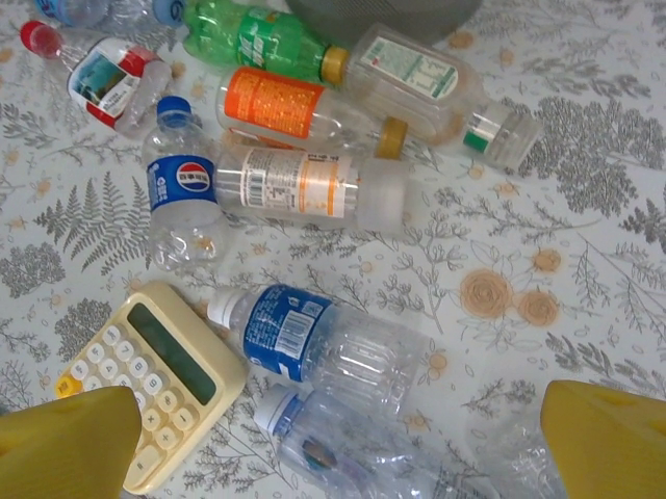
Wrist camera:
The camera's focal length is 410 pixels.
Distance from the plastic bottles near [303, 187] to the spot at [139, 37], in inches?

11.7 in.

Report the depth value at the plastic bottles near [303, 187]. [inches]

12.1 in.

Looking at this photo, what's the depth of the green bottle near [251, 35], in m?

0.344 m.

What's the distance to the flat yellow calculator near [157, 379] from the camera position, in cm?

31.8 cm.

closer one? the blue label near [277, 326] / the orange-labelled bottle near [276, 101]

The blue label.

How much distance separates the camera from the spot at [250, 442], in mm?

322 mm.

